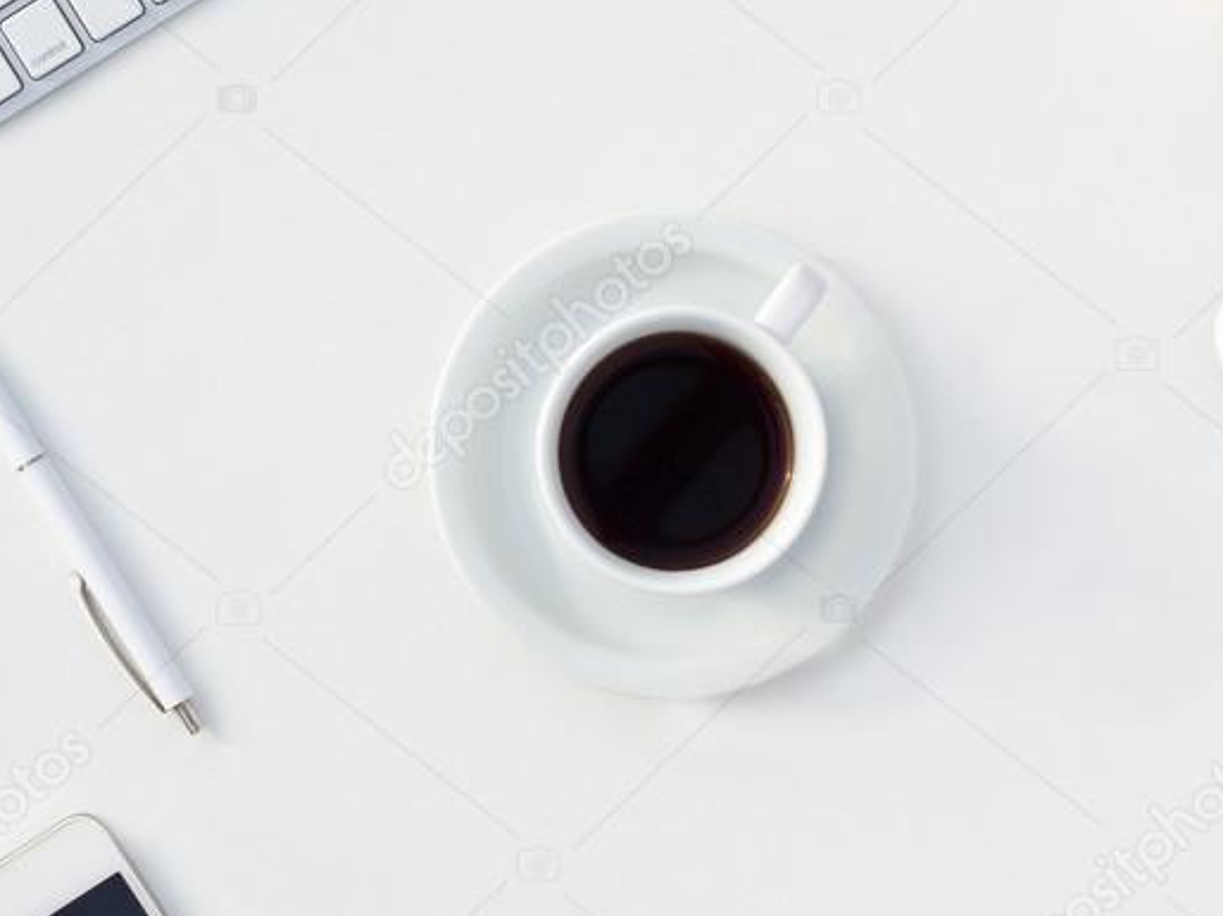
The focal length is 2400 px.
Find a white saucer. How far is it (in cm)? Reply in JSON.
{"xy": [586, 593], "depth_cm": 63.9}
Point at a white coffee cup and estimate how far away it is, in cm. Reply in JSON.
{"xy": [786, 389], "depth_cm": 61.7}
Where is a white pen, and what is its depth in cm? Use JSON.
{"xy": [74, 536], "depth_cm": 65.2}
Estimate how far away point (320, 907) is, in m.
0.66
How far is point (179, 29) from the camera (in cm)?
65.0
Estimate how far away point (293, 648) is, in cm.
65.7
